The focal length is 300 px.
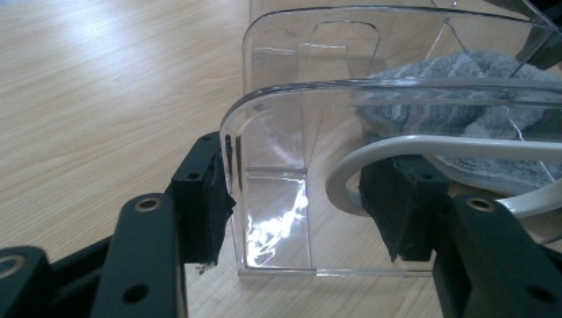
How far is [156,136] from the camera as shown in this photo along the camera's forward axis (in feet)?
0.79

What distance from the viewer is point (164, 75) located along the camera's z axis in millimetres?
288

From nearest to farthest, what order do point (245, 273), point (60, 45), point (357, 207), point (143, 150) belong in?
point (357, 207)
point (245, 273)
point (143, 150)
point (60, 45)

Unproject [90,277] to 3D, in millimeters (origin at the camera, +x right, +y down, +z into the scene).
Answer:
(-44, 27, 67)

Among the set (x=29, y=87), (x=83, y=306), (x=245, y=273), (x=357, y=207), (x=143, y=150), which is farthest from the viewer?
(x=29, y=87)

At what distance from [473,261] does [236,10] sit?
38.6 centimetres

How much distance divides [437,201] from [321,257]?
124mm

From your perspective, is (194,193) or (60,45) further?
(60,45)

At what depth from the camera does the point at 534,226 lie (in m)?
0.21

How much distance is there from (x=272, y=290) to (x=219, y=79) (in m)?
0.20

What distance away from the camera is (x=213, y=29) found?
1.124ft

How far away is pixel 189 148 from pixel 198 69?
102 mm

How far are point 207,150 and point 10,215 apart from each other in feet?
0.64

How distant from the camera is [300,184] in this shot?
0.728ft

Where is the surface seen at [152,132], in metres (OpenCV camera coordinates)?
(-0.107, -0.022, 0.244)

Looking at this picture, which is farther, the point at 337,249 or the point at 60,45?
the point at 60,45

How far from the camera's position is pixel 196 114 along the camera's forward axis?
0.26 metres

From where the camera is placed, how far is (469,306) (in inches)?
2.45

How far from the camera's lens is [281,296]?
0.17m

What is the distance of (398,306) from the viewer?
0.576 ft

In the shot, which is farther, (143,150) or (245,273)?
(143,150)

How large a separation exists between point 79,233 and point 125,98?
129 mm

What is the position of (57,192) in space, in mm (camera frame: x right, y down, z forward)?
(-159, 24, 206)
